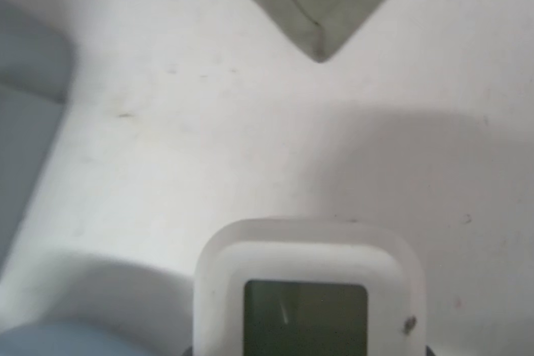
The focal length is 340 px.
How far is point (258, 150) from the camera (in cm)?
15.2
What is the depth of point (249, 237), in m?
0.074
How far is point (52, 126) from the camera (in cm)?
15.6
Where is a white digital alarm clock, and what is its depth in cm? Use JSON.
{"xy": [310, 293], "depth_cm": 7.1}
